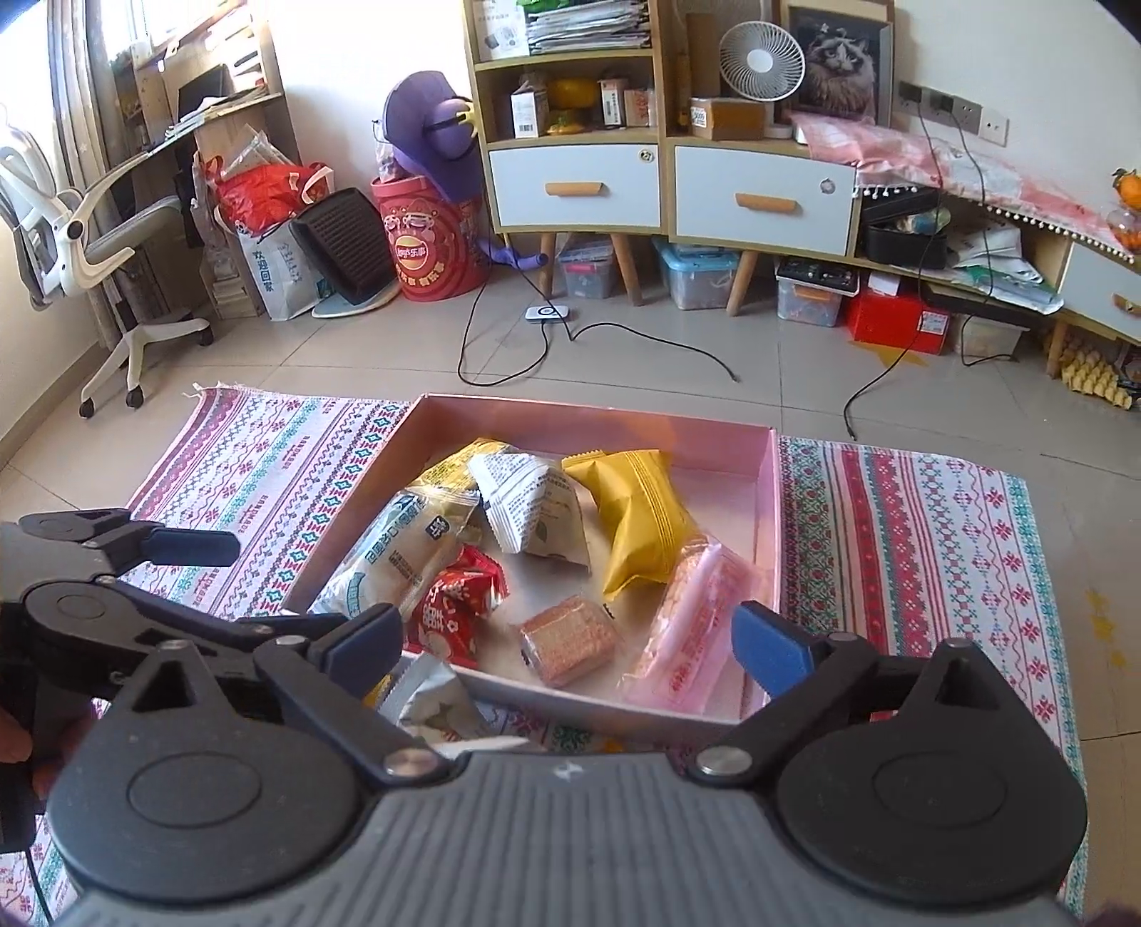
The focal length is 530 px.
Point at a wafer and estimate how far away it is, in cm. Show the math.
Pixel: (566, 638)
Edges: (527, 664), (611, 617)
Size in the image = sqrt((611 - 527)**2 + (664 - 617)**2) = 96 px
Physical size ~ 4.8 cm
Depth = focal length * physical size / size in the image = 530 * 4.8 / 96 = 26.5 cm
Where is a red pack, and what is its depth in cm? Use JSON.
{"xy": [457, 607], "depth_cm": 26.1}
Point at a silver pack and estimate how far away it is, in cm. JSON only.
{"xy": [436, 702], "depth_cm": 21.2}
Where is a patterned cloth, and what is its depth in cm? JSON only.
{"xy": [928, 543], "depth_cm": 29.6}
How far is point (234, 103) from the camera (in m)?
1.025
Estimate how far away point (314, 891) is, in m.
0.033
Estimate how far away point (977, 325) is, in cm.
89.1
